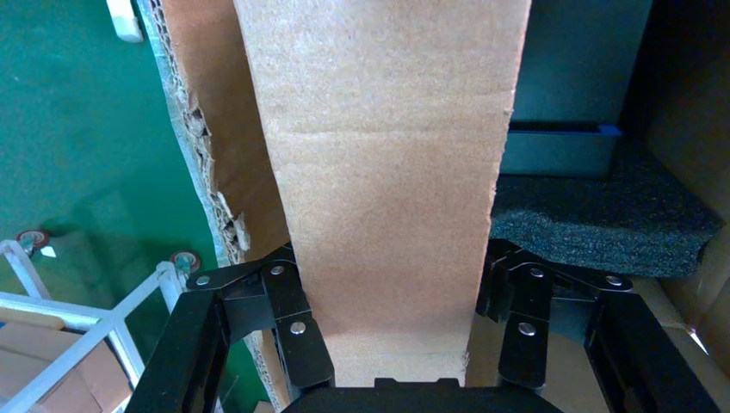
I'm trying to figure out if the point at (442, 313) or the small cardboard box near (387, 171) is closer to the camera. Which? The small cardboard box near (387, 171)
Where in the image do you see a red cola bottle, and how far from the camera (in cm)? Red cola bottle not visible
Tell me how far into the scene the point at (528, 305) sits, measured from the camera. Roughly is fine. About 10 centimetres
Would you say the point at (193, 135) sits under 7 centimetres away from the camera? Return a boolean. False
